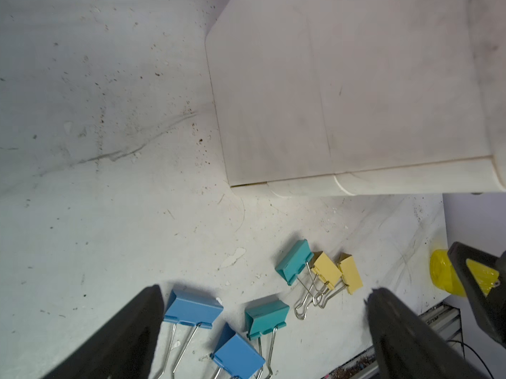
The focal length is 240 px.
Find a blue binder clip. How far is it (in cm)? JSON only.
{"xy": [235, 357], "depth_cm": 23.9}
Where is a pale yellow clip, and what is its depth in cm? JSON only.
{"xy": [347, 262], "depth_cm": 36.2}
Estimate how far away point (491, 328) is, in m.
0.216
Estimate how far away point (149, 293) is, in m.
0.088
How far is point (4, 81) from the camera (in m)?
0.180
